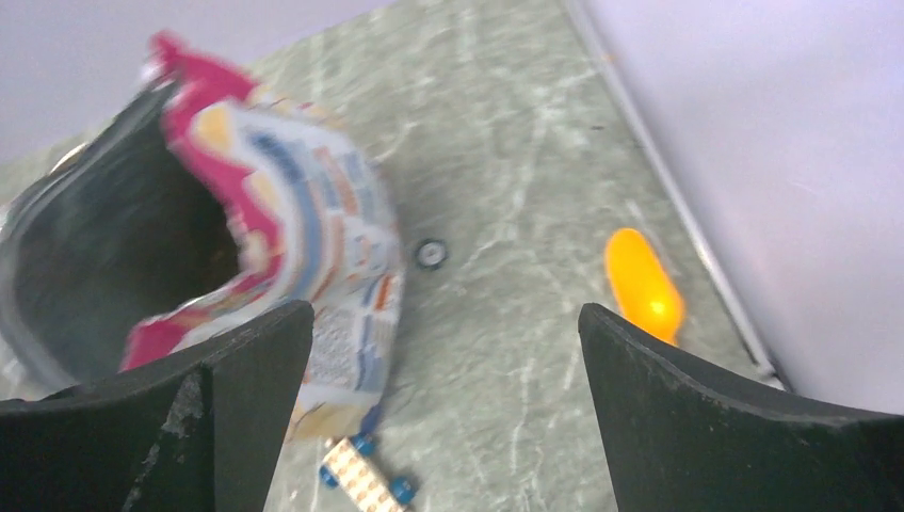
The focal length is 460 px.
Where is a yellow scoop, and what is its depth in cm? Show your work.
Position in the image: (650, 303)
Opposite edges: (618, 305), (667, 276)
Apparent size = sqrt((667 - 618)^2 + (305 - 276)^2) = 57 px
Physical size: about 6.2 cm
Depth = focal length * physical size / apparent size = 460 * 6.2 / 57 = 50.0 cm
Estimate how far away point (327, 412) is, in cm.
37.1
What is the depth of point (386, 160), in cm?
58.9
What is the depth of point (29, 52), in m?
0.550
